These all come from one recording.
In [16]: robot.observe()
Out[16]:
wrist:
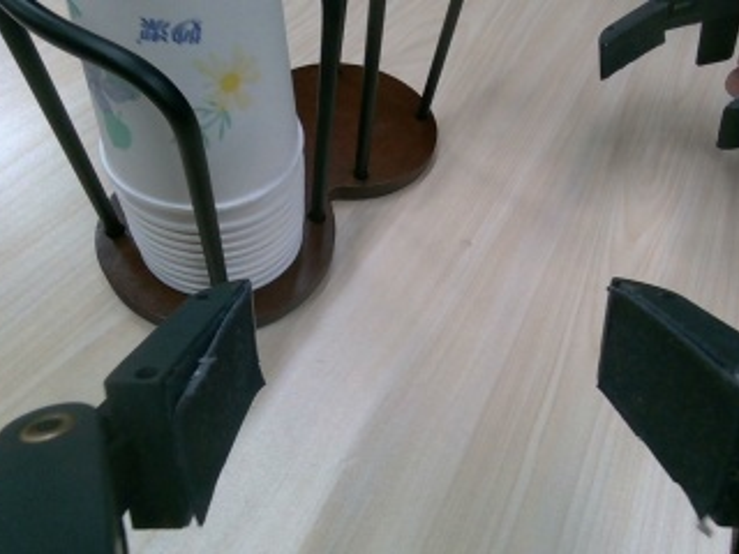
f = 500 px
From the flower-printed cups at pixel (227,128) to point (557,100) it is twenty-seven centimetres.
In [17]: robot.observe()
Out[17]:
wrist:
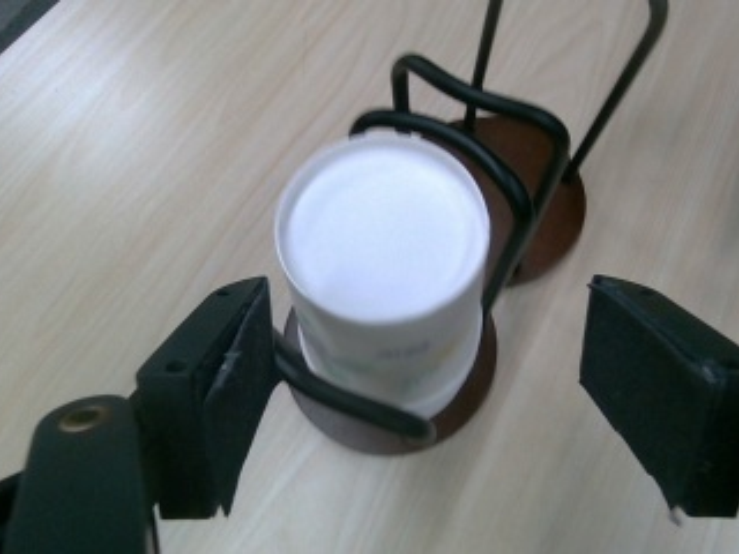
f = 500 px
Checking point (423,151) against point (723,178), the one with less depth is point (423,151).
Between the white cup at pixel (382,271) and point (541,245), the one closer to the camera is the white cup at pixel (382,271).
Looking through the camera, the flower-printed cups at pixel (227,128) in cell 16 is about fifteen centimetres away.
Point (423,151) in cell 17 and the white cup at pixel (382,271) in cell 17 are four centimetres apart.
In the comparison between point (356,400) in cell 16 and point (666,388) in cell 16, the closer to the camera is point (666,388) in cell 16.
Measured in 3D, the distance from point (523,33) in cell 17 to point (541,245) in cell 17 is sixteen centimetres.
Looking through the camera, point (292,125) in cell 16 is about eighteen centimetres away.
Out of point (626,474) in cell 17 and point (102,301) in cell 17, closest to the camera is point (626,474) in cell 17.
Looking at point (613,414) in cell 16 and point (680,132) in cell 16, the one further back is point (680,132) in cell 16.
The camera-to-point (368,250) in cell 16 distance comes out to twenty-five centimetres.
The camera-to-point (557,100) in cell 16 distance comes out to thirty-five centimetres.
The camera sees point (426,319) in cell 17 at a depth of thirteen centimetres.
